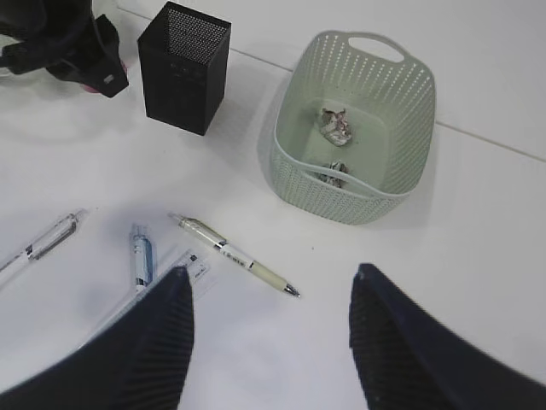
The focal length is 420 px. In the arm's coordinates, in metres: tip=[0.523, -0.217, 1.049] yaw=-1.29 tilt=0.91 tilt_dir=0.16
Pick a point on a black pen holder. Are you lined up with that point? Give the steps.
Black pen holder: pixel (184, 43)
Spot straight below the gripper: (215, 361)
Offset right in the picture ≈ -0.053 m
Offset up in the picture ≈ 0.329 m
Picture right, in the arm's axes = (cos(yaw), sin(yaw)) = (cos(-1.29), sin(-1.29)) = (0.277, -0.961)
Picture up, in the arm's axes = (-sin(yaw), cos(yaw)) = (0.961, 0.277)
Move = offset right × picture right + offset up × picture up = -0.053 × (0.277, -0.961) + 0.329 × (0.961, 0.277) = (0.301, 0.142) m
New position = tip + move = (0.523, -0.217) + (0.301, 0.142) = (0.824, -0.075) m
Distance to move = √(0.301² + 0.142²) = 0.333 m
Lined up (within 0.02 m)? 0.333 ≥ 0.02, so no
